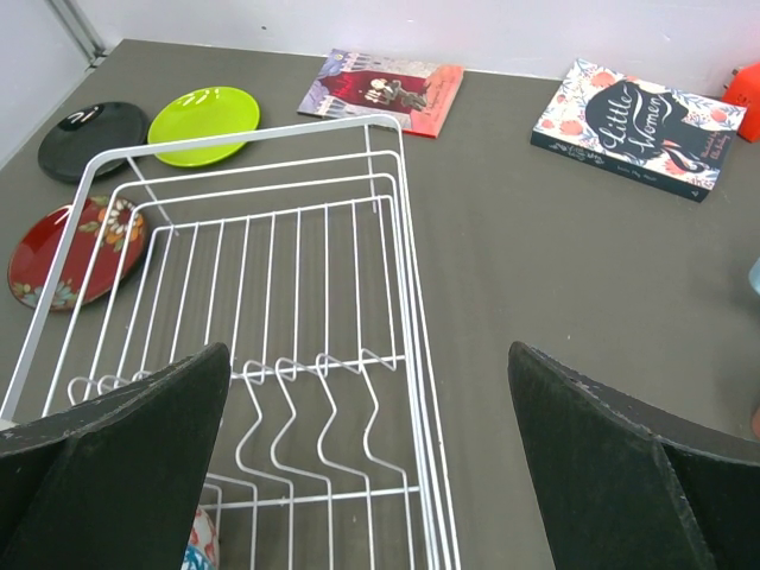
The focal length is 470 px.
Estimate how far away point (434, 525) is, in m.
0.36
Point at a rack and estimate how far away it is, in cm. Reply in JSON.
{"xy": [286, 261], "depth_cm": 50.7}
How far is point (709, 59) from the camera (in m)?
0.55
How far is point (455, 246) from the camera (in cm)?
49.7
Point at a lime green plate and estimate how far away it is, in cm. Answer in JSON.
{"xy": [209, 112], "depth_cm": 64.1}
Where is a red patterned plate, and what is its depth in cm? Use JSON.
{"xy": [32, 255], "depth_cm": 53.2}
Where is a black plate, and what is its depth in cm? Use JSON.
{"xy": [99, 127], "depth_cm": 63.7}
